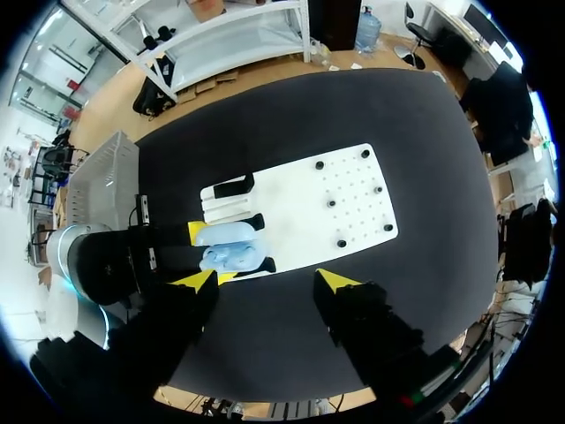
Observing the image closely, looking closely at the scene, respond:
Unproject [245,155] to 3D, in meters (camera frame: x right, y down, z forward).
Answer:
(-0.043, -0.085, 0.303)

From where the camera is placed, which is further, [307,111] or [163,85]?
[163,85]

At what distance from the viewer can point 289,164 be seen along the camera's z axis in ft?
0.93

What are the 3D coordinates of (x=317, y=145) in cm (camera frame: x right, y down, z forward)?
(7.4, -9.9, 28.7)

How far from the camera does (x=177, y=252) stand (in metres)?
0.16

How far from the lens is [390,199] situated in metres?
0.26

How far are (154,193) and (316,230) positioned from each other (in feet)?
1.03

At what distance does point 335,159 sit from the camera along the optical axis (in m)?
0.28

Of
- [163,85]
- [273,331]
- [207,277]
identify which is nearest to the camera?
[207,277]

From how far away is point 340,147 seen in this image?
28.1 centimetres

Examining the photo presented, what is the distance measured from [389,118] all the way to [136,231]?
42.3cm

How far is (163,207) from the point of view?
0.32 metres

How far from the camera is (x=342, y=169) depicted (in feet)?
0.89

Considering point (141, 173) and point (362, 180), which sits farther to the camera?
point (141, 173)

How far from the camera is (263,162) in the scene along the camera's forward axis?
296 mm

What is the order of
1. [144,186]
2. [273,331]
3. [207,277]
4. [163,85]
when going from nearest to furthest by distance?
[207,277] < [273,331] < [144,186] < [163,85]

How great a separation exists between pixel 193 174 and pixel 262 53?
4.240 ft

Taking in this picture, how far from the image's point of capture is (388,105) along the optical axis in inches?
10.87

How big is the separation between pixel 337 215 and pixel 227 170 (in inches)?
7.53

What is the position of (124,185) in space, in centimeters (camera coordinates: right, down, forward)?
(-29.4, -4.0, 28.8)

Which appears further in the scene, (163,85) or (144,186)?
(163,85)

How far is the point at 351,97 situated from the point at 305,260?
1.001 ft

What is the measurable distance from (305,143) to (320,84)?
144 millimetres
